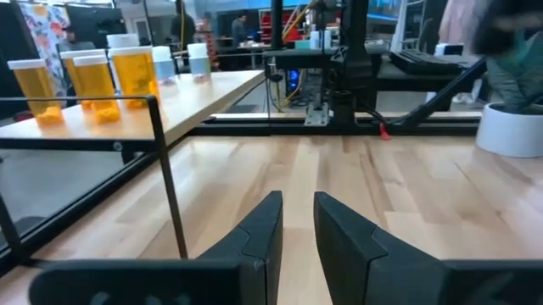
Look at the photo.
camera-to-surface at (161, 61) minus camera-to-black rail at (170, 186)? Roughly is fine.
0.24 m
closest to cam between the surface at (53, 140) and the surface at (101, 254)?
the surface at (53, 140)
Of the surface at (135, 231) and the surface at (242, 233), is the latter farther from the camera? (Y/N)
N
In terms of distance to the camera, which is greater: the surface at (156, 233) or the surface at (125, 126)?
the surface at (156, 233)
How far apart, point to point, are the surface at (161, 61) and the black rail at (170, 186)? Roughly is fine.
0.32 m
